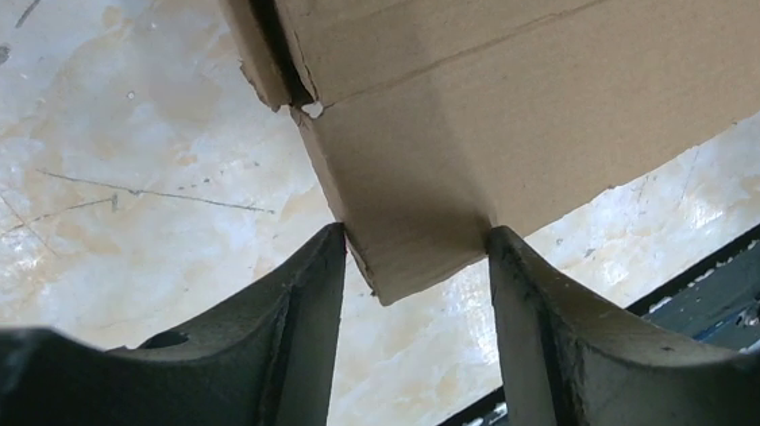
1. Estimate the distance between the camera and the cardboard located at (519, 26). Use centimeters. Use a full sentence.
The cardboard has a depth from the camera of 13.9 centimeters.
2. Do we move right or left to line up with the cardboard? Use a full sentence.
In the photo, the cardboard is found to the right of the gripper.
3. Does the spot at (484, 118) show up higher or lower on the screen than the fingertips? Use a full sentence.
The spot at (484, 118) is higher in the photo.
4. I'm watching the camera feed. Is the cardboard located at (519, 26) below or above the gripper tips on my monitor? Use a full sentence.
The cardboard located at (519, 26) appears above the gripper tips in the shot.
